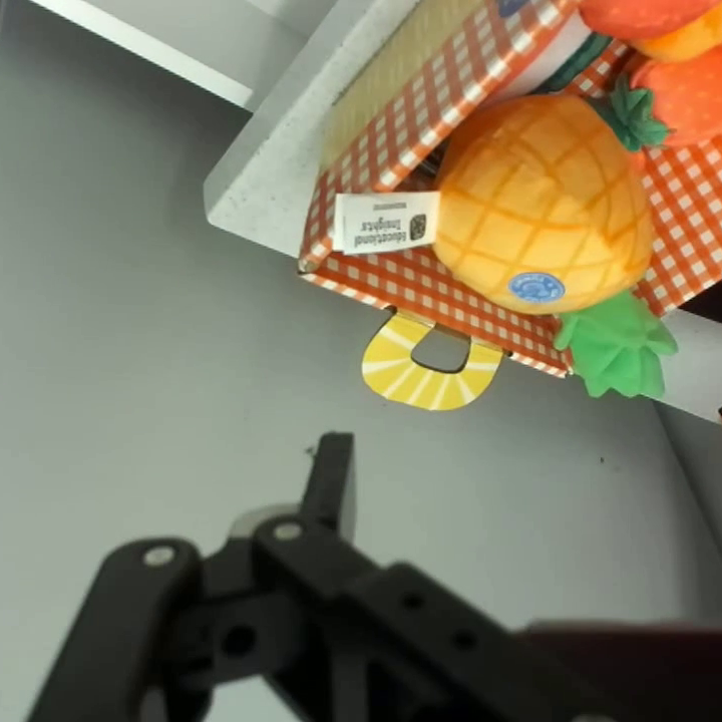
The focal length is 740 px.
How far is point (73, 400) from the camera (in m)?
0.37
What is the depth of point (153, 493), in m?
0.38
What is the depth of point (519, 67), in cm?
23.6
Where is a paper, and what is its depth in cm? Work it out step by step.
Position in the image: (384, 222)
Edge pixels: (384, 193), (386, 252)
Size in pixels = √((386 − 384)² + (252 − 193)²) = 59 px
Real size ≈ 2.1 cm
Depth = focal length × real size / size in pixels = 740 × 2.1 / 59 = 26.3 cm
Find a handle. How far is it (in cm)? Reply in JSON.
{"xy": [406, 382], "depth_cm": 34.5}
